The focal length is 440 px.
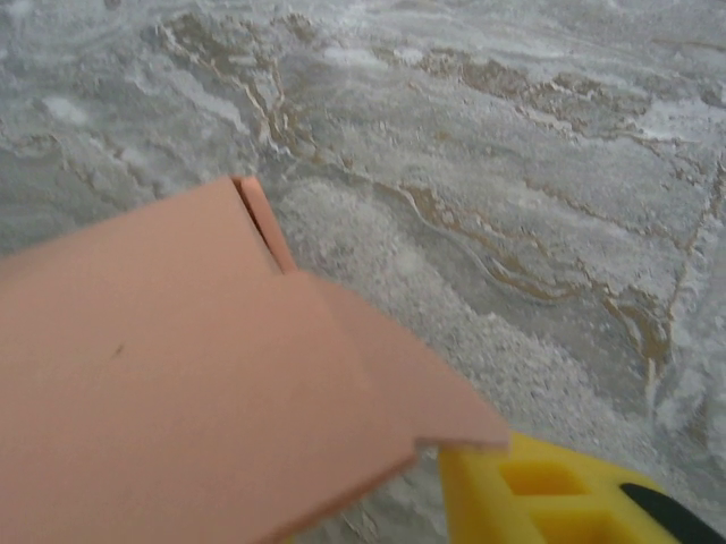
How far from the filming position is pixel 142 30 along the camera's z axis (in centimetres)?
26.5

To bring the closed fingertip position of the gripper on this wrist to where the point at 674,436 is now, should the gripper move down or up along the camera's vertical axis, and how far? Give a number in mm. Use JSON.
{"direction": "down", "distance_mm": 20}

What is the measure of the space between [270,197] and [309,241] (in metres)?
0.031

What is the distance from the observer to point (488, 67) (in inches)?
9.55

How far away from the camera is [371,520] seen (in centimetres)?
13.8

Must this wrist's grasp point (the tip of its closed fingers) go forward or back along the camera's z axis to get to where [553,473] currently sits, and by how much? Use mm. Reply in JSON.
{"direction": "back", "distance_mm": 22}

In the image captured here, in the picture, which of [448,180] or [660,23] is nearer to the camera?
[448,180]

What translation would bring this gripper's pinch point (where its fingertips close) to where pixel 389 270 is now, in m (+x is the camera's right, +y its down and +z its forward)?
(0.009, -0.036, 0.089)

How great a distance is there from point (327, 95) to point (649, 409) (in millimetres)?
202

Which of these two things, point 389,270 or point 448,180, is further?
point 448,180

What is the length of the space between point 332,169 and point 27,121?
164mm

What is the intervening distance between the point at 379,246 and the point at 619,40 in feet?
0.647

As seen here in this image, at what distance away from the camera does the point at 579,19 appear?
26.2 centimetres

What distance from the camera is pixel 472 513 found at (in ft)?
0.225

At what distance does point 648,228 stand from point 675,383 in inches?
2.68

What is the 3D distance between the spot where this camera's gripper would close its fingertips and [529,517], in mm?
42

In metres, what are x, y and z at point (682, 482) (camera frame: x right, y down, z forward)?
(0.103, 0.068, 0.142)

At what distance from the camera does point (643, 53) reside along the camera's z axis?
24.6cm

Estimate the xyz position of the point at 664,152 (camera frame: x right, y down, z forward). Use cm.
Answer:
(14.4, -5.8, 21.0)

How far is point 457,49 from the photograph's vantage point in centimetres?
25.1

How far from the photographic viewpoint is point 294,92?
235 millimetres

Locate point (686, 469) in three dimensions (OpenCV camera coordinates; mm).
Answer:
(106, 65, 144)

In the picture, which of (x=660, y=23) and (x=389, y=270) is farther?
(x=660, y=23)

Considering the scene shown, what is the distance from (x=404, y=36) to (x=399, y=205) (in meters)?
0.123

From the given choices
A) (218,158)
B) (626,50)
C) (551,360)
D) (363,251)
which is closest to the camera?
(551,360)

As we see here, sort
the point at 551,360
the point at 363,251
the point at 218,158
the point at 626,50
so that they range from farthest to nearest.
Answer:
the point at 626,50, the point at 218,158, the point at 363,251, the point at 551,360

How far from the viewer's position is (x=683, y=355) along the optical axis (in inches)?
6.38
